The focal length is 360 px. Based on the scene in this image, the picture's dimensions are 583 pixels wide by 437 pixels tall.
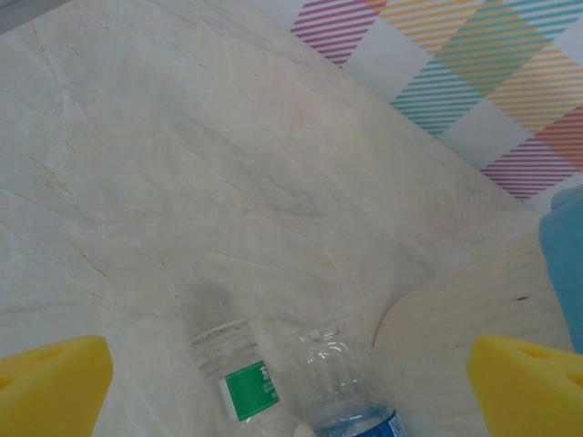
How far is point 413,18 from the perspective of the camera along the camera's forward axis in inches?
16.90

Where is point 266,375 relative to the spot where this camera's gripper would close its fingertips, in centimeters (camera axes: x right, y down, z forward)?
(-1.4, 6.5, 13.5)

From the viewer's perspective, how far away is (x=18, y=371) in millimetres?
70

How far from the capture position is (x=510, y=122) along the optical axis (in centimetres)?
47.5

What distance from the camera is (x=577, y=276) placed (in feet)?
0.495

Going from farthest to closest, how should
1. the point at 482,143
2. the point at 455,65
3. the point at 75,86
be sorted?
the point at 482,143 > the point at 455,65 > the point at 75,86

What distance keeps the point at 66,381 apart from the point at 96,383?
0.013 meters

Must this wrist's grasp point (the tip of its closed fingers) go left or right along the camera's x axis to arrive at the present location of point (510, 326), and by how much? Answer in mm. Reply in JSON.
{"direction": "right", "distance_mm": 123}

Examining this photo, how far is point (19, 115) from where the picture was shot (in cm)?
27.7

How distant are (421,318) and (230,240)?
6.57 inches

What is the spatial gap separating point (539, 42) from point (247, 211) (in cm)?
38.3

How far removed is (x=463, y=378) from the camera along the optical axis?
213 millimetres

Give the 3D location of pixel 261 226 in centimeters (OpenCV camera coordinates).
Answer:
(-2.2, 0.6, 32.7)

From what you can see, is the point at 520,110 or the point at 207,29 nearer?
the point at 207,29

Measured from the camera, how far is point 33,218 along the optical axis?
25.0 cm

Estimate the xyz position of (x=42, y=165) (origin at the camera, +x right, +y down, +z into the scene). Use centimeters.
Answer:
(-18.5, -4.1, 26.8)

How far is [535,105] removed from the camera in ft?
1.471

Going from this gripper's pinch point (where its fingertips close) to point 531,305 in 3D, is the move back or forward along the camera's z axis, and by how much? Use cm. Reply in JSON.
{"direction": "forward", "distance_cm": 9.6}

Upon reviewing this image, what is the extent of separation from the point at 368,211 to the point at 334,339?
14.8 cm

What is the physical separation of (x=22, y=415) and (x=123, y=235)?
222 mm

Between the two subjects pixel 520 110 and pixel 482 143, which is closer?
pixel 520 110

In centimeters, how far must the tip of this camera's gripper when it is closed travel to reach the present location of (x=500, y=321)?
16.5

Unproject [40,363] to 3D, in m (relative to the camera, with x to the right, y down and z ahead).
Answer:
(-0.051, 0.030, 0.073)

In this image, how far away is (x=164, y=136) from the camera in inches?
12.78

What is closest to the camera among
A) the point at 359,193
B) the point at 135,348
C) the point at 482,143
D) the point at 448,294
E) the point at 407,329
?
the point at 135,348

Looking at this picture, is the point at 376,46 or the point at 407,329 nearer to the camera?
the point at 407,329

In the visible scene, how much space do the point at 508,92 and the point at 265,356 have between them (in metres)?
0.436
